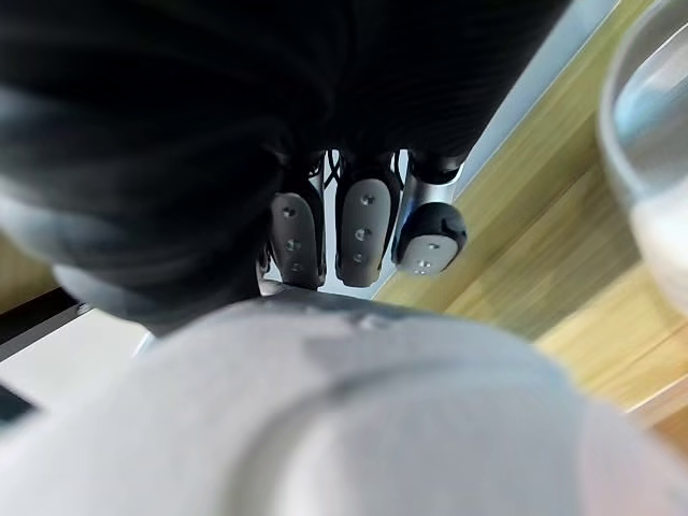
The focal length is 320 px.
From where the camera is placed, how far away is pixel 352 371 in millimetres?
85

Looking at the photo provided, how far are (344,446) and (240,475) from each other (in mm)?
22

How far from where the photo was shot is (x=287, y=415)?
0.073m

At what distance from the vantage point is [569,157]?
0.273m

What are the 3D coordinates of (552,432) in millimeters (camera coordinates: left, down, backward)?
(-54, 40, -80)

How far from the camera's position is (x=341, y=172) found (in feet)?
0.303

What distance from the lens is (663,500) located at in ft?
0.234

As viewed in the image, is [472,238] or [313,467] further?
[472,238]

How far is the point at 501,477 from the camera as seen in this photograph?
0.070 m

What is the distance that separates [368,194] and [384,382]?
5.3 centimetres

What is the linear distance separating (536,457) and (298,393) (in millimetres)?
57

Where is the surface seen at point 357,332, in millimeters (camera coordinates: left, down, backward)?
(-7, 19, -100)

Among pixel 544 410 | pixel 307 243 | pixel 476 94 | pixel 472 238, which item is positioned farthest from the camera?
pixel 472 238

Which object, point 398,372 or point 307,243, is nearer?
point 398,372

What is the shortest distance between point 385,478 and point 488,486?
23 millimetres

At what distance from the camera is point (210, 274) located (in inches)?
2.84

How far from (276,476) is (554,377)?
0.085m

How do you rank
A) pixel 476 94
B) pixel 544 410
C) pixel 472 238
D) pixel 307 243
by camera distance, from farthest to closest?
pixel 472 238 > pixel 307 243 > pixel 544 410 > pixel 476 94

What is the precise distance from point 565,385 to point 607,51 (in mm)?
284

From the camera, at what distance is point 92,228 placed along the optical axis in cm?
5.3

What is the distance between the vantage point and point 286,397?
0.248ft

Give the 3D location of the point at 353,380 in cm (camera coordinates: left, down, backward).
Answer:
(-0.5, 2.8, -8.3)

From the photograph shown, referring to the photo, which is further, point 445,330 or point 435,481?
point 445,330
